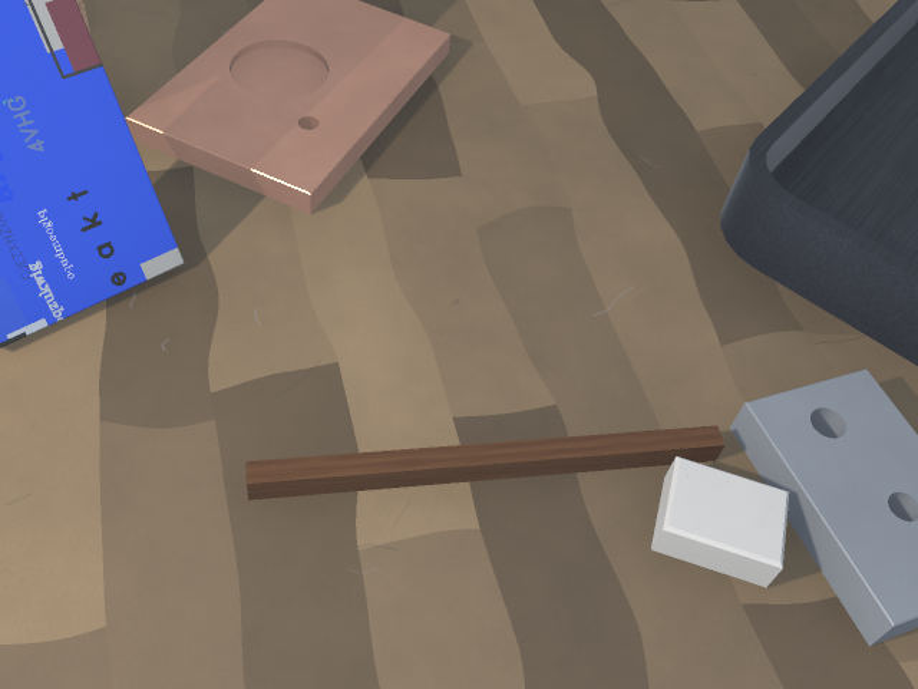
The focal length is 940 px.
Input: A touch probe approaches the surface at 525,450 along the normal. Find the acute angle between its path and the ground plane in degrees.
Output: 90°
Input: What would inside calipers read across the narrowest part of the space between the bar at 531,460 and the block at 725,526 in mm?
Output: 5 mm
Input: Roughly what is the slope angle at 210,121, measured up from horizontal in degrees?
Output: 0°
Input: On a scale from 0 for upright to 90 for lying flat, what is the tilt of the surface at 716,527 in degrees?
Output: 90°
